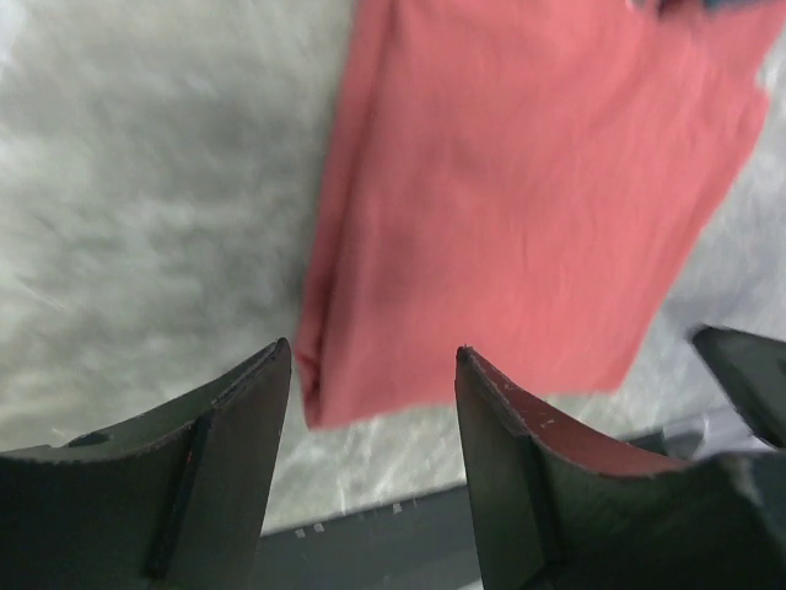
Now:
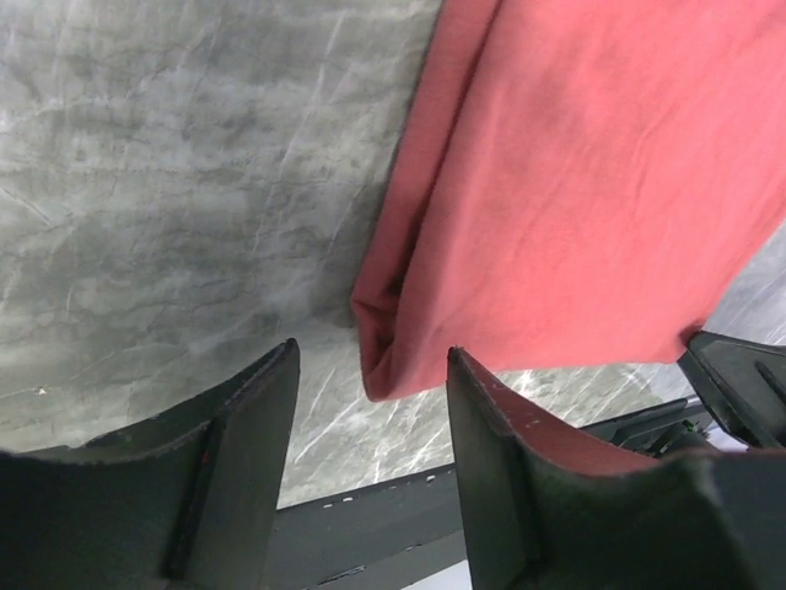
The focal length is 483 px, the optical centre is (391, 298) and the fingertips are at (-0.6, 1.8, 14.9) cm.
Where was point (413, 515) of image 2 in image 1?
[385, 545]
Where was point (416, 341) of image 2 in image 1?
[342, 380]
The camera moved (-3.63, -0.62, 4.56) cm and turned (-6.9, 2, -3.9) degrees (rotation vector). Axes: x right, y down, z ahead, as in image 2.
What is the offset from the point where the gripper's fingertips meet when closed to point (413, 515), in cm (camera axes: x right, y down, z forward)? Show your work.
Match in image 1: (385, 545)
Lens distortion: small
With the camera's turn undone = (385, 545) rotated by (6.9, -2, 3.9) degrees = (355, 474)
Parallax in x = 355 - 413 = -58 px
Pixels from centre = 355 - 391 = -36 px
Depth = (focal length × move right - pixels from centre × move ahead) / parallax = (483 × (-3.63) - (-36) × 4.56) / (-58) = (-1753.29 - (-164.16)) / (-58) = -1589.13 / (-58) = 27.4 cm
Right of the camera = (x - centre x) × depth / focal length = (413 - 391) × 27.4 / 483 = 1.2 cm
Down from the camera = (y - centre y) × depth / focal length = (515 - 298) × 27.4 / 483 = 12.3 cm
Offset = (right, down, depth) - fingertips = (1.2, 12.3, 27.4) - (-0.6, 1.8, 14.9) = (1.8, 10.5, 12.5) cm
Between the fingers? no
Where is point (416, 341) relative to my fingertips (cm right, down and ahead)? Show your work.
Match in image 1: (342, 380)
Lens distortion: small
With the camera's turn undone = (342, 380) rotated by (6.9, -2, 3.9) degrees = (322, 317)
Parallax in x = 322 - 416 = -94 px
Pixels from centre = 322 - 391 = -69 px
Depth = (focal length × move right - pixels from centre × move ahead) / parallax = (483 × (-3.63) - (-69) × 4.56) / (-94) = (-1753.29 - (-314.64)) / (-94) = -1438.65 / (-94) = 15.3 cm
Right of the camera = (x - centre x) × depth / focal length = (416 - 391) × 15.3 / 483 = 0.8 cm
Down from the camera = (y - centre y) × depth / focal length = (341 - 298) × 15.3 / 483 = 1.4 cm
Offset = (right, down, depth) - fingertips = (0.8, 1.4, 15.3) - (-0.6, 1.8, 14.9) = (1.4, -0.4, 0.4) cm
Between the fingers? maybe
